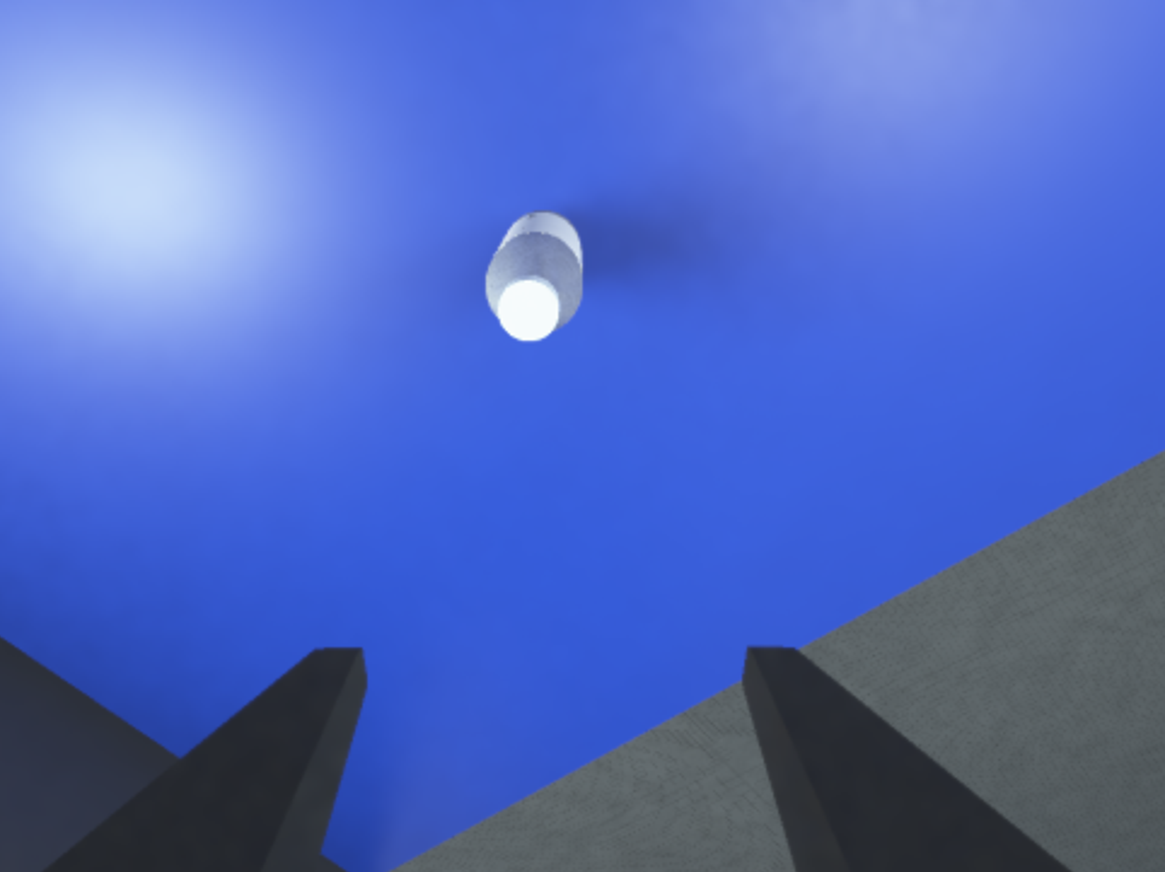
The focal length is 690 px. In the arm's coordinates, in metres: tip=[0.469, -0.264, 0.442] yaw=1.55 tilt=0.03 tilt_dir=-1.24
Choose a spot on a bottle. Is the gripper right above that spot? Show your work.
Bottle: at (535, 262)
Spot straight below the gripper: (570, 220)
Offset right in the image ≈ -0.018 m
Offset up in the image ≈ -0.001 m
Image right, in the arm's axes = (cos(yaw), sin(yaw)) = (cos(1.55), sin(1.55)) = (0.021, 1.000)
Image up, in the arm's axes = (-sin(yaw), cos(yaw)) = (-1.000, 0.021)
Move = offset right × image right + offset up × image up = -0.018 × (0.021, 1.000) + (-0.001) × (-1.000, 0.021) = (0.001, -0.018) m
New position = tip + move = (0.469, -0.264) + (0.001, -0.018) = (0.470, -0.282) m
Distance to move = √(0.001² + (-0.018)²) = 0.018 m
Lined up (within 0.02 m)? 0.018 < 0.02, so yes
